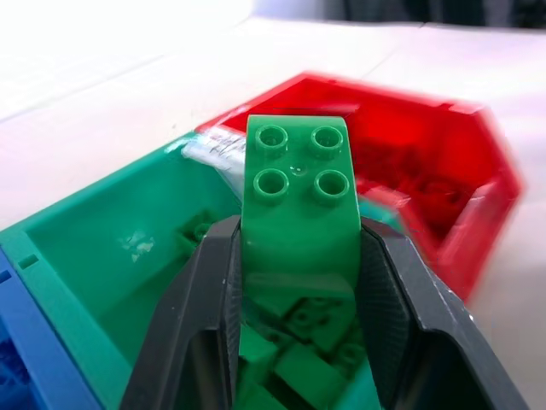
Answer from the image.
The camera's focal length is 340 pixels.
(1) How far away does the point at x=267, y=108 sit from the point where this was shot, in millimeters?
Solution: 251
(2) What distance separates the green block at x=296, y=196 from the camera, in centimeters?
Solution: 9.2
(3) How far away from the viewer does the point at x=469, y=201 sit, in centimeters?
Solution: 21.0
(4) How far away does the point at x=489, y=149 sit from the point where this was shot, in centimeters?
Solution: 20.7
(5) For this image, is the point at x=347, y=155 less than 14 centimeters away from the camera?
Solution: Yes
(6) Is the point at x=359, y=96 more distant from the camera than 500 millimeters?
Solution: No
